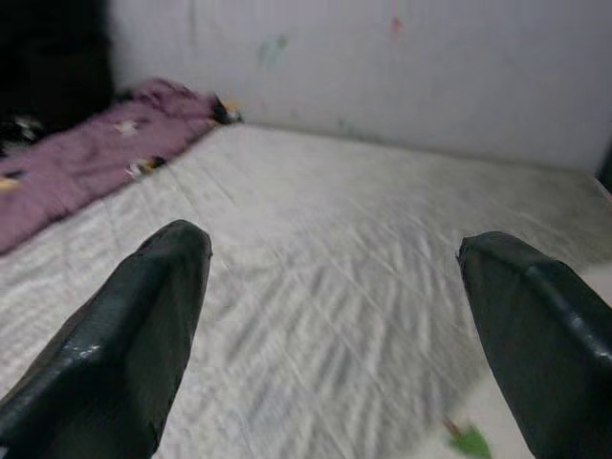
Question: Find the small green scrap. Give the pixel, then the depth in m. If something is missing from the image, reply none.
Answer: (469, 443), 0.36 m

